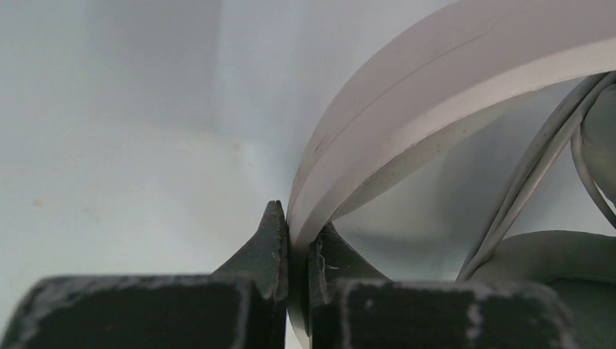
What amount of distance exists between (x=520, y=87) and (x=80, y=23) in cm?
15.6

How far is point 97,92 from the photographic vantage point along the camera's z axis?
15.1 centimetres

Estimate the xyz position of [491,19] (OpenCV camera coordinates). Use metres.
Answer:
(0.043, -0.037, 0.087)

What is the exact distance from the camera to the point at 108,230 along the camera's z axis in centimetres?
16.5

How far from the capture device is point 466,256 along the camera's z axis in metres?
0.222

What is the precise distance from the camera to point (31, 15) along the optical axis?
139mm

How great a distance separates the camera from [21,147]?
0.148 metres

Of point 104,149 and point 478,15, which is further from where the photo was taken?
point 104,149

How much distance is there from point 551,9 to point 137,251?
175 mm

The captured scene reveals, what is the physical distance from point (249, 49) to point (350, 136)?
0.091 meters

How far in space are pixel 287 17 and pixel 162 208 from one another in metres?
0.103

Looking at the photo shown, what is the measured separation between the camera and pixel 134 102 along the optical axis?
0.511ft

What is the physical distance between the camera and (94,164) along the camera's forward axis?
0.157 m

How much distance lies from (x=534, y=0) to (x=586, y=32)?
1.9 centimetres

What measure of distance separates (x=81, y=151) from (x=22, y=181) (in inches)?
1.01

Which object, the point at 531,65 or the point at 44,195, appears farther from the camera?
the point at 44,195

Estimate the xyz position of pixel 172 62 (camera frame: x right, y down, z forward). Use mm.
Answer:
(-58, -48, 156)

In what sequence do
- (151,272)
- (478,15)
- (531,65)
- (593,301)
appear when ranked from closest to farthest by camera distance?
1. (531,65)
2. (478,15)
3. (593,301)
4. (151,272)

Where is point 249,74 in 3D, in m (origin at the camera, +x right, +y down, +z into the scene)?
(-0.026, -0.045, 0.166)

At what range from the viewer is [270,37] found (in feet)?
0.539

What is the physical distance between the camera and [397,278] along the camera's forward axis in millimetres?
212

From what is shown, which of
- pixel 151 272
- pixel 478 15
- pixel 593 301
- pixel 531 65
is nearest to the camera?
pixel 531 65

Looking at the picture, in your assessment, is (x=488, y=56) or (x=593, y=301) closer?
(x=488, y=56)
